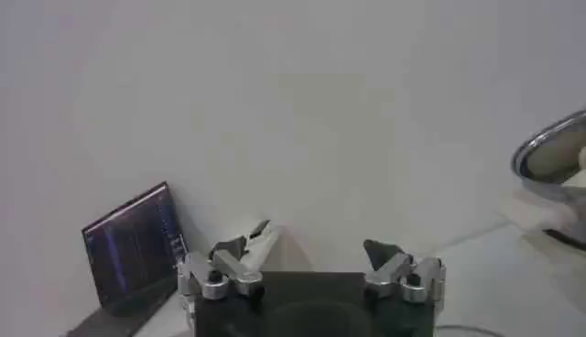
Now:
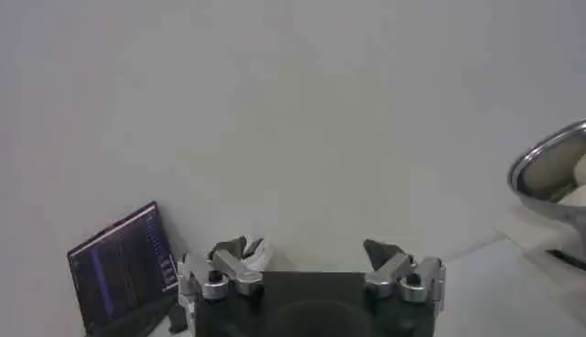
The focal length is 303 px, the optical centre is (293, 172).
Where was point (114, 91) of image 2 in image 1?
[127, 72]
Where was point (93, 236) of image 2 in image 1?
[107, 214]
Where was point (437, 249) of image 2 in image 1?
[443, 234]
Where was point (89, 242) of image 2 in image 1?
[103, 219]
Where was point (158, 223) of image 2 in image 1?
[169, 204]
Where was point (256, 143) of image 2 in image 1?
[265, 126]
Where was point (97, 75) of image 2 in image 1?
[110, 57]
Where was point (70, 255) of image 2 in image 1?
[84, 231]
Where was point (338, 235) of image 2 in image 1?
[343, 218]
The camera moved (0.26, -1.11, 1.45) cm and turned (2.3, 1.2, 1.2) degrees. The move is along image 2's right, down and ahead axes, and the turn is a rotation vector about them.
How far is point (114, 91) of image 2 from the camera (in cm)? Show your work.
Same point in image 1: (127, 72)
Lens distortion: small
Corrected for the turn = (127, 72) rotated by (-2.3, -1.2, -1.2) degrees = (119, 88)
Shift in x = 119 - 114 = 5 px, too small to triangulate
Estimated depth: about 78.4 cm
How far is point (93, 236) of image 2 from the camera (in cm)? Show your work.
Same point in image 1: (107, 214)
Lens distortion: small
Corrected for the turn = (107, 214) rotated by (-2.3, -1.2, -1.2) degrees = (98, 231)
Shift in x = 98 - 93 = 5 px, too small to triangulate
Estimated depth: about 86.7 cm
